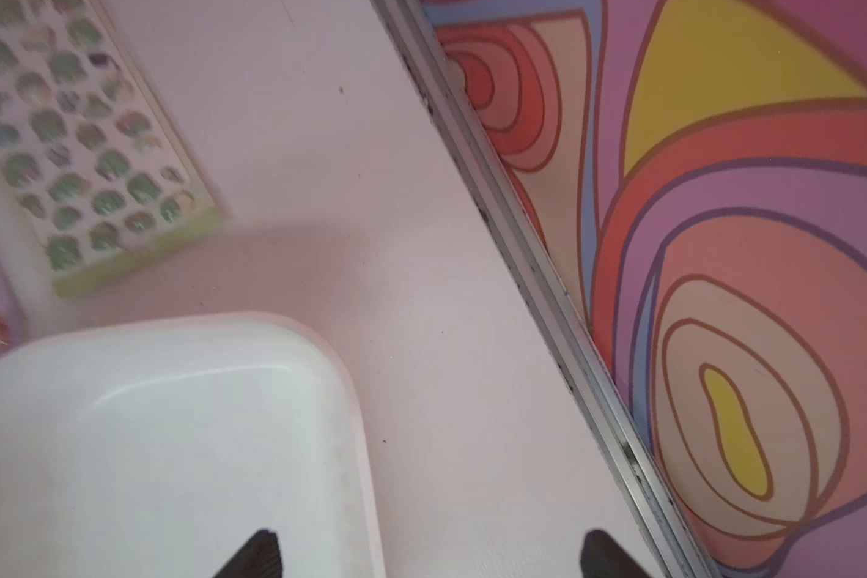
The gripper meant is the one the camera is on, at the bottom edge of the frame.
How far do I shift left or right to line up with the aluminium rail at (561,309)? Tell me briefly.
Answer:
About 105 mm to the right.
I need to line up with the white storage box at (135,481). How far sideways? Tell me briefly.
Answer:
Estimate: 158 mm to the left.
How far away from the viewer does the aluminium rail at (561,309) sit? Tell me briefly.
Answer:
Somewhere near 334 mm.
Could you estimate how far the white storage box at (135,481) is from the camera? Tell me briefly.
Answer:
219 mm, roughly.
